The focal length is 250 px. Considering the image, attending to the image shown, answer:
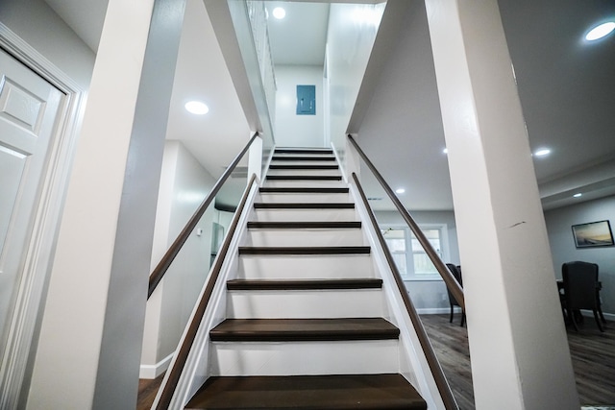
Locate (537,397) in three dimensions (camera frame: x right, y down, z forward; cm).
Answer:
(52, 43, 56)

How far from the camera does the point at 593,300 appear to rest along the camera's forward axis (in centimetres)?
427

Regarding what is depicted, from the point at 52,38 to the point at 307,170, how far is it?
8.32 ft

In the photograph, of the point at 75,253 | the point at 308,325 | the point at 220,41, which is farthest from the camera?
the point at 220,41

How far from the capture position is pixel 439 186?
4789 mm

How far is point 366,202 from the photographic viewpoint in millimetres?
2104

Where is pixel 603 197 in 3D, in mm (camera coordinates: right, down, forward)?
(6239, -162, 5297)

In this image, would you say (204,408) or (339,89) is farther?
(339,89)

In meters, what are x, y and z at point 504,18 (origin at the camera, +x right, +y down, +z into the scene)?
(1.14, -1.08, 1.45)

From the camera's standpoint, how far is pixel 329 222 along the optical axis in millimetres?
2133

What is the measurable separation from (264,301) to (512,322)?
1.21m

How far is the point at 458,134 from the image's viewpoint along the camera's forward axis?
29.8 inches

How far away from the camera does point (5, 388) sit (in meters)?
1.25

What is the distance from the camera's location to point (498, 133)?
676 mm

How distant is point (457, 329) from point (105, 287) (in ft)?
17.1

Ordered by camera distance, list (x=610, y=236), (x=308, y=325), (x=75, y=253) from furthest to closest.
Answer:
(x=610, y=236), (x=308, y=325), (x=75, y=253)

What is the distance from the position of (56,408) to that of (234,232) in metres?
1.27

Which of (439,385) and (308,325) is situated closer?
(439,385)

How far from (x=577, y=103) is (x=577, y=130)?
26.0 inches

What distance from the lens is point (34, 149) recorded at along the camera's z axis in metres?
1.43

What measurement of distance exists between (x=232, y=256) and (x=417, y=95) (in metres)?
2.00

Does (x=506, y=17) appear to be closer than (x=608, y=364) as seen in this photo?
Yes

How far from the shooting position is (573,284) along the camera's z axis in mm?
4258
